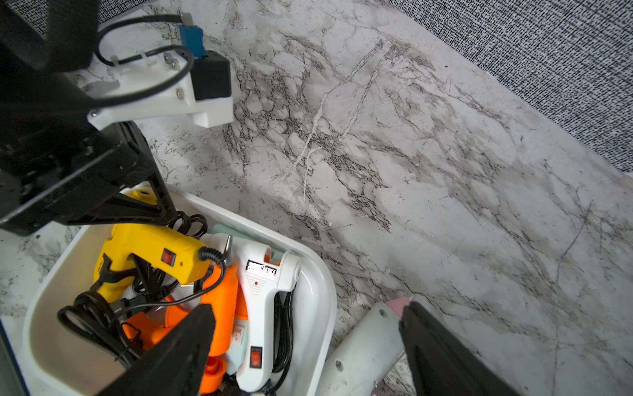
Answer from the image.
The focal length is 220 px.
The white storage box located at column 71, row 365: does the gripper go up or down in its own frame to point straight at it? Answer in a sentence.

For pointing at the white storage box located at column 71, row 365, the required vertical shift in the gripper frame is down.

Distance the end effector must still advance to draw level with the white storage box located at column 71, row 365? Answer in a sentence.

Projected onto the approach axis, the distance from the fingertips to the white storage box located at column 71, row 365 comes to 1.7 in.

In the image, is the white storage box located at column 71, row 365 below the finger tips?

Yes.

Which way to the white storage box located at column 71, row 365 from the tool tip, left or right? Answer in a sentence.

Aligning the TCP with the white storage box located at column 71, row 365 requires a shift to the left.

